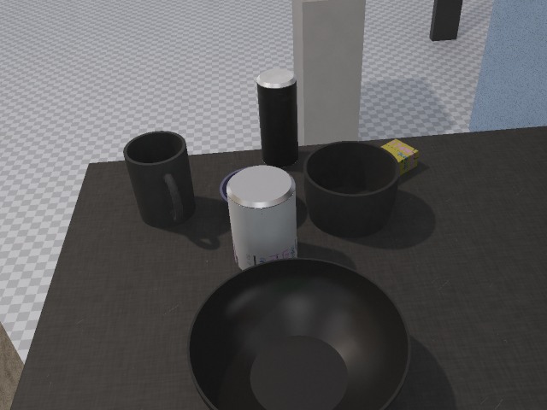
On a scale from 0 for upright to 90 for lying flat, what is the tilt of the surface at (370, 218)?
5°
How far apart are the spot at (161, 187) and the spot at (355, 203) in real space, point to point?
9.2 inches
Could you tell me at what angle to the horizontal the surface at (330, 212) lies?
86°
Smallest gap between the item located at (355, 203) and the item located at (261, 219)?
1.5 inches
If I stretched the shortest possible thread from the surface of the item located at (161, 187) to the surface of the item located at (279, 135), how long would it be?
4.7 inches
